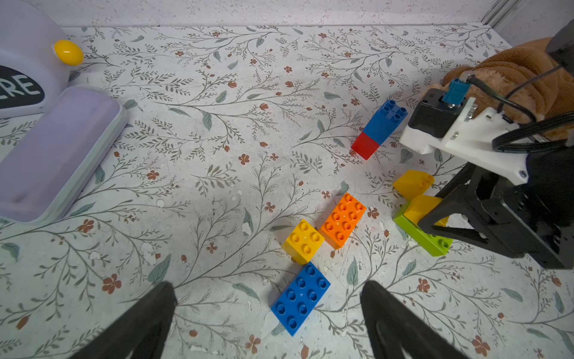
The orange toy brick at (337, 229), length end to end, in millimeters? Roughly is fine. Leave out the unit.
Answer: 63
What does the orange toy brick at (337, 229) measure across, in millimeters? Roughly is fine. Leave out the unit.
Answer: 31
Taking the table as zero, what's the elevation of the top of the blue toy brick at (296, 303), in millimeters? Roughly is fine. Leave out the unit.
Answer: 22
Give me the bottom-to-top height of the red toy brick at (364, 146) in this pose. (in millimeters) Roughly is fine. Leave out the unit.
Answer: 31
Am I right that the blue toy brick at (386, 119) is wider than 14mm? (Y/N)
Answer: Y
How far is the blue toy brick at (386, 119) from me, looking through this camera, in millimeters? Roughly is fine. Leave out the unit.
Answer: 257
